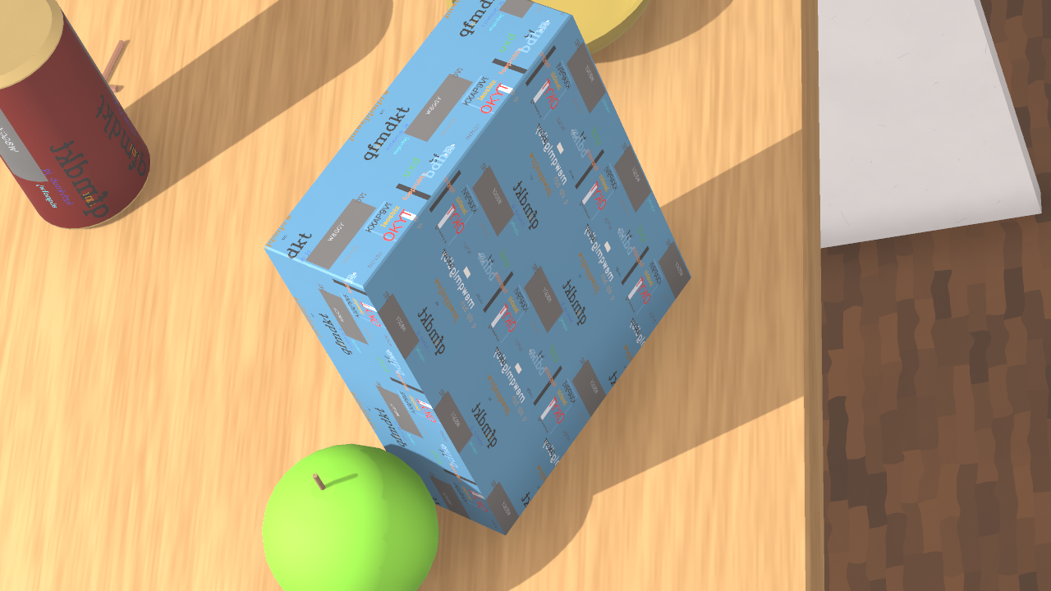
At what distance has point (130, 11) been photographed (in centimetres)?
190.8

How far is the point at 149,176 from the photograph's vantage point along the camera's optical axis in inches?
72.07

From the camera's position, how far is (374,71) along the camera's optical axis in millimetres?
1826

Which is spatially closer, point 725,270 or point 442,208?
point 442,208

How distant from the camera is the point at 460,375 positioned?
1552 mm

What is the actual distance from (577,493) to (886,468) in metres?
0.792

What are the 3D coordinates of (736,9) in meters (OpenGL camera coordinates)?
(0.106, 0.144, -1.773)

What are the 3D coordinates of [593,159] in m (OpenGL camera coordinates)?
(0.030, 0.061, -1.581)

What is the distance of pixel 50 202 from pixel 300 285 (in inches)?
12.71

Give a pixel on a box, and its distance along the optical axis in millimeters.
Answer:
[484, 255], 1537 millimeters

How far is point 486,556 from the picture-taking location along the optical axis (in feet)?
5.313

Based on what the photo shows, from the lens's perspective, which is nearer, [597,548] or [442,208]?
[442,208]

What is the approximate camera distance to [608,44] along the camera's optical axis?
176.1 cm

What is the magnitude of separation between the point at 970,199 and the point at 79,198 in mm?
855

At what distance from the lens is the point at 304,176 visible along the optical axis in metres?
1.797

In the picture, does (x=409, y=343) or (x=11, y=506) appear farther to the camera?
(x=11, y=506)

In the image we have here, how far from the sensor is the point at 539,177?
1552 millimetres

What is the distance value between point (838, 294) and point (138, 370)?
84.1 centimetres
